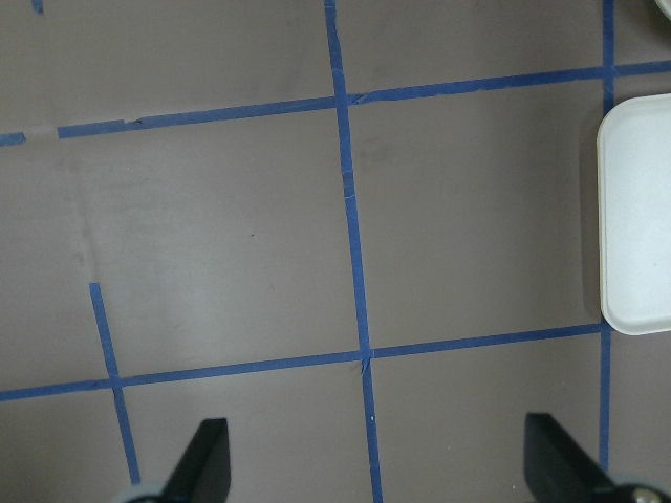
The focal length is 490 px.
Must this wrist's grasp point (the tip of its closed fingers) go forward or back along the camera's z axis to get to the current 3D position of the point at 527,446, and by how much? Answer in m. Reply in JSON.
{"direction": "back", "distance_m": 0.018}

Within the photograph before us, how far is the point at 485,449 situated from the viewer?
1.646 feet

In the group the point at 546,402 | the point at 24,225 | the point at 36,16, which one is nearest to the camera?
the point at 36,16

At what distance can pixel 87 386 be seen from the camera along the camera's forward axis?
0.477m

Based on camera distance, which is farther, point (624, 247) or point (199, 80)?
point (624, 247)

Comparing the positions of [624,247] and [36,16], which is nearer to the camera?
[36,16]

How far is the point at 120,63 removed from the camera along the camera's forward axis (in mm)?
415

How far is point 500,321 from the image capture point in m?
0.473

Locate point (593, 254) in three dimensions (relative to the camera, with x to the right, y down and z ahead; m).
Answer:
(0.243, 0.002, 0.461)

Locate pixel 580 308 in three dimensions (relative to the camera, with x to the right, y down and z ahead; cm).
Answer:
(23.5, 5.5, 47.2)

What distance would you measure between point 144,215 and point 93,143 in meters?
0.075

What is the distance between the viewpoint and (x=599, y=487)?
0.355 feet

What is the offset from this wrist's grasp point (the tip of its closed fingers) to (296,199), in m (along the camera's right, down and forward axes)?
(-0.050, -0.105, 0.284)

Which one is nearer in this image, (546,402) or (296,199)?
(296,199)

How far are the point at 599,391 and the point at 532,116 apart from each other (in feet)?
0.927

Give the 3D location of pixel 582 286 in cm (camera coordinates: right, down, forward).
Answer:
(23.5, 3.4, 46.8)

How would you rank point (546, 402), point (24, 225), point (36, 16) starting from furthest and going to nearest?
point (546, 402)
point (24, 225)
point (36, 16)

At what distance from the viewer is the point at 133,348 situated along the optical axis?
0.470 meters

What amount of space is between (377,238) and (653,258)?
0.263m

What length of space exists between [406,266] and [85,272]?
0.982 feet

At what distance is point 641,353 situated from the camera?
0.483m

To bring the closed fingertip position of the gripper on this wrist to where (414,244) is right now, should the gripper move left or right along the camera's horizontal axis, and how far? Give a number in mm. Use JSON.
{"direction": "right", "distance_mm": 60}

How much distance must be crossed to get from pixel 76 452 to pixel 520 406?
45.2 cm

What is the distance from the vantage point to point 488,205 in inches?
17.69

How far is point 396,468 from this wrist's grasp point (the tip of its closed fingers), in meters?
0.385

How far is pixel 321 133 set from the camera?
0.432 metres

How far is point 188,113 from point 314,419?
31.5 cm
